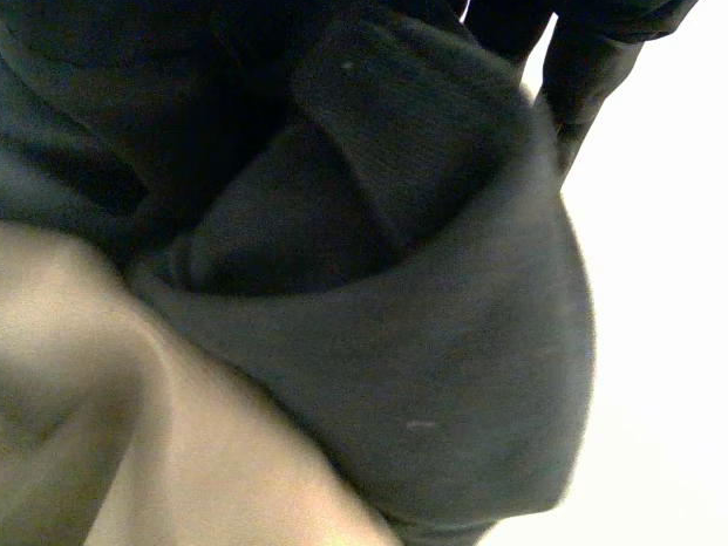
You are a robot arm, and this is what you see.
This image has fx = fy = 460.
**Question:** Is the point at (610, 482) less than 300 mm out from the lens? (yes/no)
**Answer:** no

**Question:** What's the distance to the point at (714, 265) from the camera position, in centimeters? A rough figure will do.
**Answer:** 58 cm

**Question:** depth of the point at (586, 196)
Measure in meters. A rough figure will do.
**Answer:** 0.57 m

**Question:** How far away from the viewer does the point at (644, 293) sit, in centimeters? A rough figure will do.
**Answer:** 56 cm

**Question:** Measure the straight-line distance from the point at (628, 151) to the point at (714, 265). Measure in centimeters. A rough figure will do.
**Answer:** 18 cm

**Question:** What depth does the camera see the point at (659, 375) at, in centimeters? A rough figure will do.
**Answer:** 55 cm

